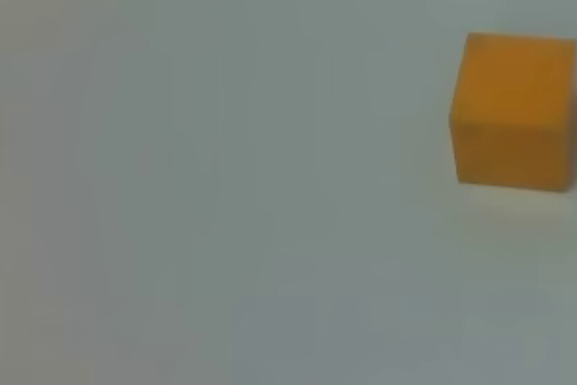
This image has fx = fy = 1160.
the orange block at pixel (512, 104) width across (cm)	4.1
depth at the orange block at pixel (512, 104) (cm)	39.6
